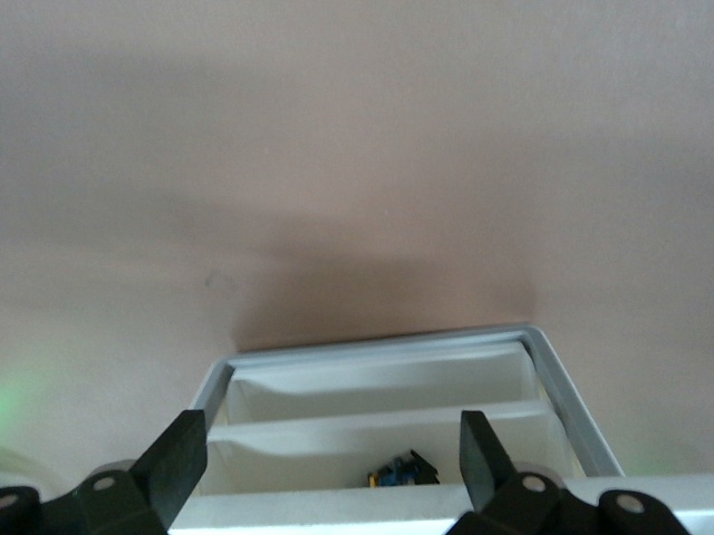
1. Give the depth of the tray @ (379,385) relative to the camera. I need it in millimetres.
376
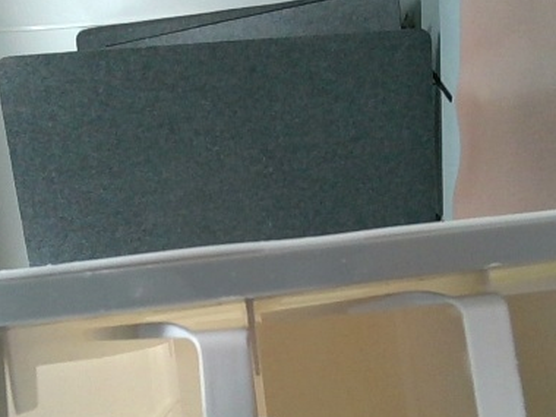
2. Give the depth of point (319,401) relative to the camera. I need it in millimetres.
217
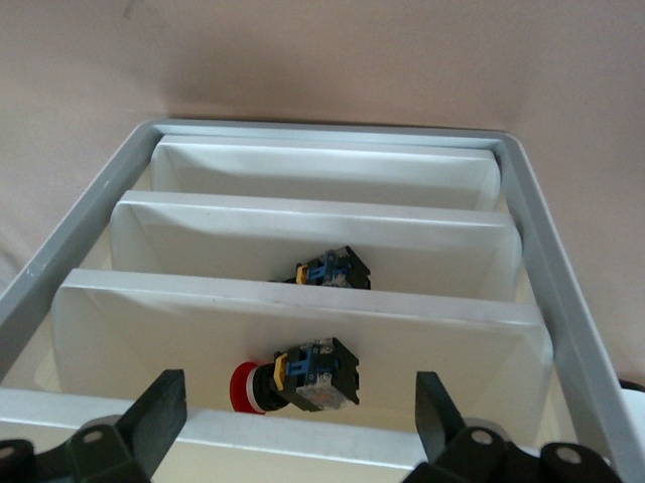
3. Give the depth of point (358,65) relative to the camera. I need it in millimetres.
261
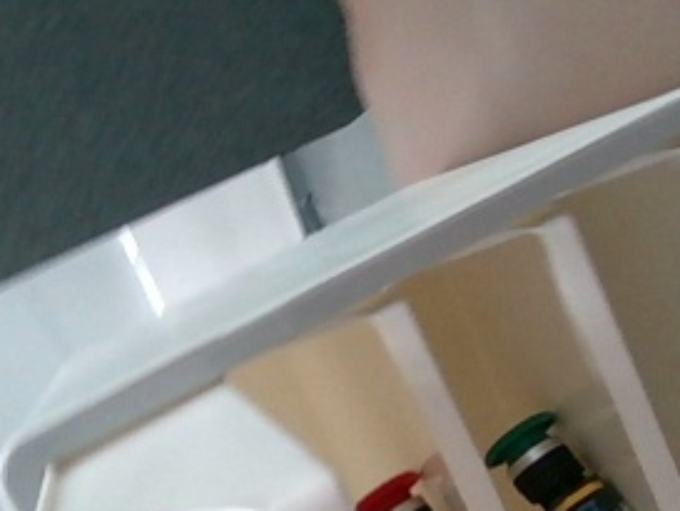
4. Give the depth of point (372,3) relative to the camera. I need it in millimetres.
680
